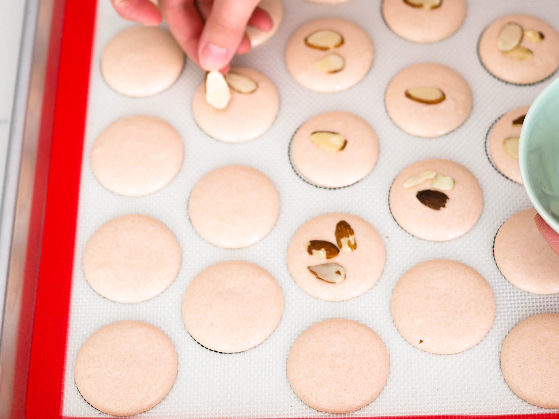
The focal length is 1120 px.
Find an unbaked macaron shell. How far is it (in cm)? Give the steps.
Position in the image: (442, 306)
Opposite edges: (391, 299), (494, 313)
Size in the image = sqrt((494 - 391)^2 + (313 - 299)^2) = 104 px
Real size: about 5.2 cm
Distance = focal length * real size / size in the image = 1120 * 5.2 / 104 = 56.0 cm
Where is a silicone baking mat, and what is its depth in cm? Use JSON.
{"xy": [256, 376], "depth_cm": 55.6}
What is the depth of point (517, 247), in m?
0.574
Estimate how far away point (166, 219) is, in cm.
59.4
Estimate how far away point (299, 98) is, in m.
0.620
